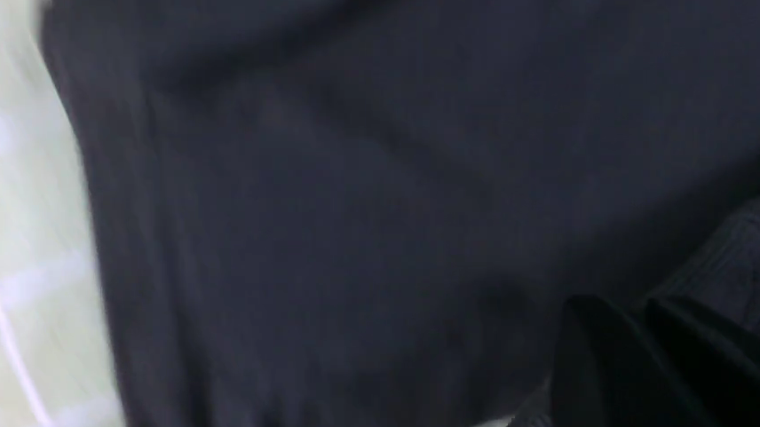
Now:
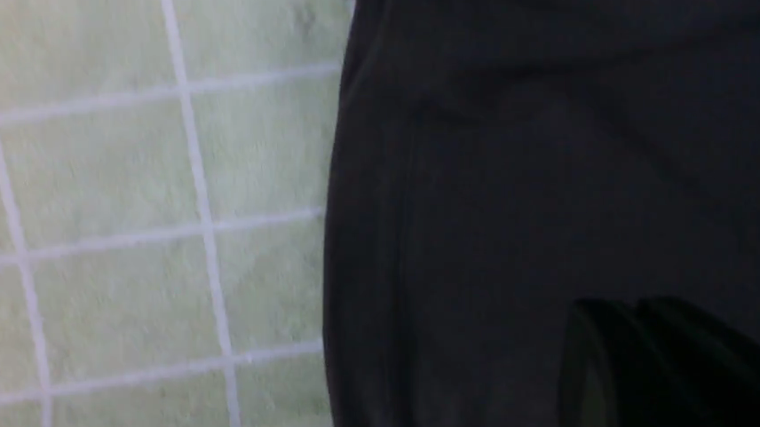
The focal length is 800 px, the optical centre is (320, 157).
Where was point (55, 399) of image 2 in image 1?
out of view
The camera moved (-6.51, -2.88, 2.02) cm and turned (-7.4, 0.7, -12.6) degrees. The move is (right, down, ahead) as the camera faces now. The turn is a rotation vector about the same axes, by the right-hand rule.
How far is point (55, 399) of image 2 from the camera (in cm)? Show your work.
Same point in image 1: out of view, so can't triangulate
Depth ≈ 21.5 cm
